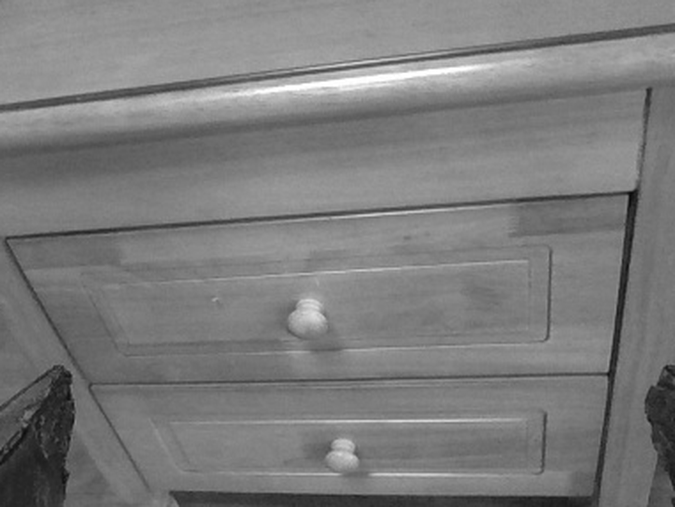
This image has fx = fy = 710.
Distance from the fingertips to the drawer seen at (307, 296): 34.8 centimeters.
